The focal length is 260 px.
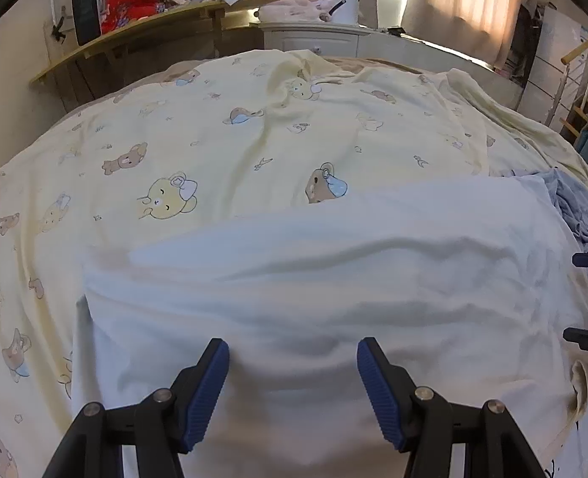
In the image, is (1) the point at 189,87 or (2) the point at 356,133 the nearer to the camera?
(2) the point at 356,133

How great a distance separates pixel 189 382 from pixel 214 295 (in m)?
0.083

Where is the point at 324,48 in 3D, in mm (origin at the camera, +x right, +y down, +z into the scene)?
(136, -869, 943)

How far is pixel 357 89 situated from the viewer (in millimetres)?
401

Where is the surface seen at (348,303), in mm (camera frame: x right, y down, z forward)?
(35, 41, 160)

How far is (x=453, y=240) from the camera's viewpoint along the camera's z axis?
195 mm

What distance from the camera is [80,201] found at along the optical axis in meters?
0.221

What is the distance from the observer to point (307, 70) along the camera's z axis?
1.382 feet

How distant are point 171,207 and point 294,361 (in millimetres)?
165

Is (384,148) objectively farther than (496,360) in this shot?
Yes

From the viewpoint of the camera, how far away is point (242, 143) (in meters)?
0.262

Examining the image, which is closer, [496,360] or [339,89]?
[496,360]

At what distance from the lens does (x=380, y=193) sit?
0.228 meters

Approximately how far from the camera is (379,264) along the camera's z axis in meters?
0.182

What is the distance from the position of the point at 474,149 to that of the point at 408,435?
0.413m

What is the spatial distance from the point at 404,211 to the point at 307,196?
0.283ft

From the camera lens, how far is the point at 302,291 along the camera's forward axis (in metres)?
0.166
